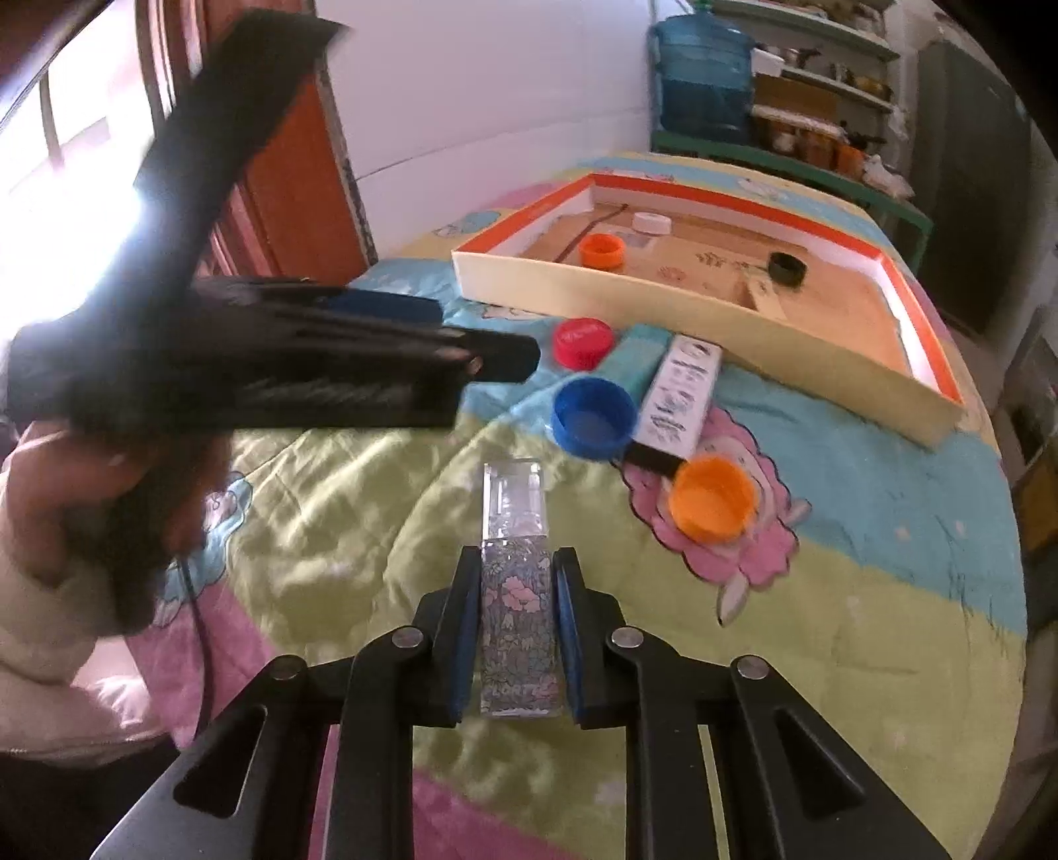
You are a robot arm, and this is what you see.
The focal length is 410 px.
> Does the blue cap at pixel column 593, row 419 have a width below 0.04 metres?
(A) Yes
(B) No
A
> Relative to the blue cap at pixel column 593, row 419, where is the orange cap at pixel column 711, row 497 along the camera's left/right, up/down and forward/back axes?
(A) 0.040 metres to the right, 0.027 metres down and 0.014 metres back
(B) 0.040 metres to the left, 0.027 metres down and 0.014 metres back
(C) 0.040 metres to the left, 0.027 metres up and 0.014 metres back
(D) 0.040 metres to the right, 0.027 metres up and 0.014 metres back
A
